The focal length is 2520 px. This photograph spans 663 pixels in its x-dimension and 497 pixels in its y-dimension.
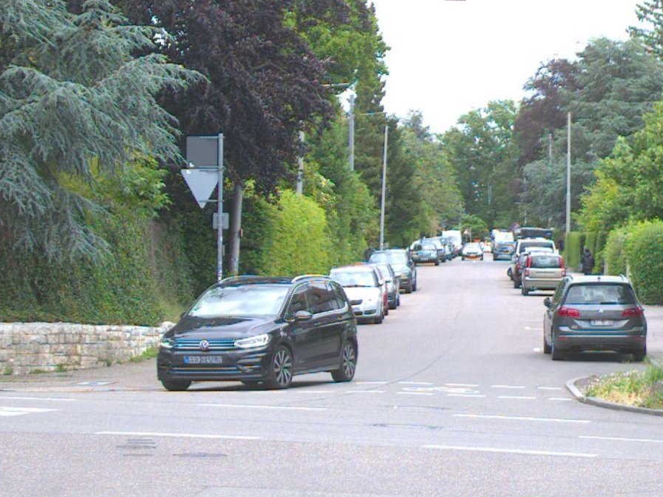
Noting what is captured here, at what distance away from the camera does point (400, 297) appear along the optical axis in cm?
6658

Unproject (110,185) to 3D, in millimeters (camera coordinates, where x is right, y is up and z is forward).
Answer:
(-4348, 1224, 49751)

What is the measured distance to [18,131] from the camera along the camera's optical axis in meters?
40.9

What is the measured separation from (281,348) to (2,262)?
801 centimetres

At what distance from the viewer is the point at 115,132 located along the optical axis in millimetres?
41624

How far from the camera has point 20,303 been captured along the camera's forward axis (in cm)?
4205

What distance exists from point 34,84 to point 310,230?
81.2ft

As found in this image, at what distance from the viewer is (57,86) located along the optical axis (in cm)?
4321

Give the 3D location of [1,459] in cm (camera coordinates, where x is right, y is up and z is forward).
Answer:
(-256, -163, 1968)

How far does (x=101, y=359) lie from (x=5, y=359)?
246 centimetres

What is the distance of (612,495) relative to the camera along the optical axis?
17.1 metres

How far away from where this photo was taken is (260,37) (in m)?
57.2

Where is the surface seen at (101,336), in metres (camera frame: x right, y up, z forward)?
(-3.90, -1.49, 42.88)

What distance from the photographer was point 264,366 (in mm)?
35698

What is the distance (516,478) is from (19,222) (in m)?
24.4

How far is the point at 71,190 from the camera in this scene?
41.5 meters
